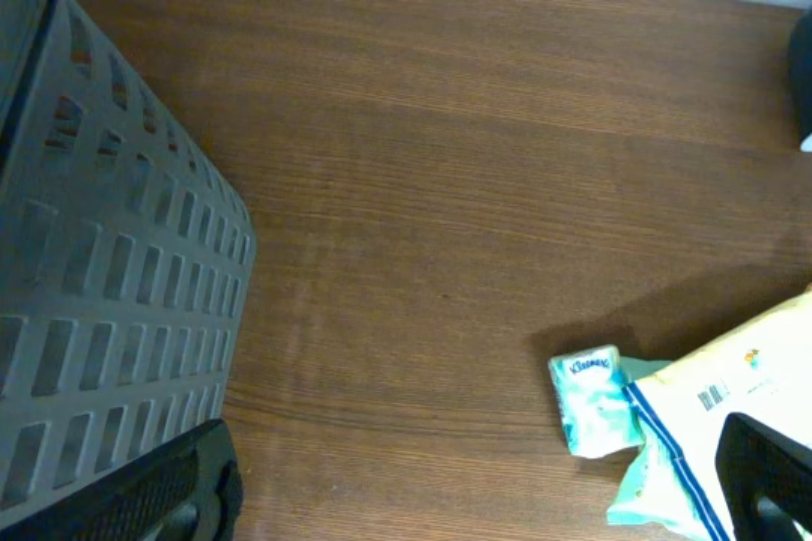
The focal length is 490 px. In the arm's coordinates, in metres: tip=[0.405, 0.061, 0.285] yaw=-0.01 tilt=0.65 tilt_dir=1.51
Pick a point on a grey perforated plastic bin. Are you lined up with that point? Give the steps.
Grey perforated plastic bin: pixel (125, 233)
Where the gripper would land if lowered straight down: (462, 385)
Gap right in the picture ~ -0.147 m
Gap up in the picture ~ 0.069 m
Picture right, in the arm's axes = (cos(yaw), sin(yaw)) = (cos(-0.01), sin(-0.01)) = (1.000, -0.010)
Picture up, in the arm's axes = (-sin(yaw), cos(yaw)) = (0.010, 1.000)
Move = gap right * picture right + gap up * picture up = -0.147 * (1.000, -0.010) + 0.069 * (0.010, 1.000) = (-0.146, 0.070) m
New position = tip + move = (0.405, 0.061) + (-0.146, 0.070) = (0.259, 0.131) m
Distance to move = sqrt((-0.146)**2 + 0.070**2) = 0.162 m
Lined up (within 0.02 m)? 0.162 >= 0.02, so no
